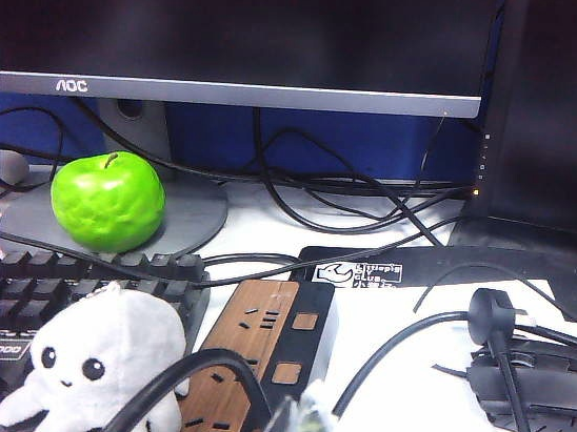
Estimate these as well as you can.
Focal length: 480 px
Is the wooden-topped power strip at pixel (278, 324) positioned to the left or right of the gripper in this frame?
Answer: left
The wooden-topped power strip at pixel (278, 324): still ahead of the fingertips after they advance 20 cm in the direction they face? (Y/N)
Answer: N
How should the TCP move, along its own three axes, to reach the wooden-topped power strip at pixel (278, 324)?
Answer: left: 3.4 cm, down: 13.1 cm, forward: 15.4 cm
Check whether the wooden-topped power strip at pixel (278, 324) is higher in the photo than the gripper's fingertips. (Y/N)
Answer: Y
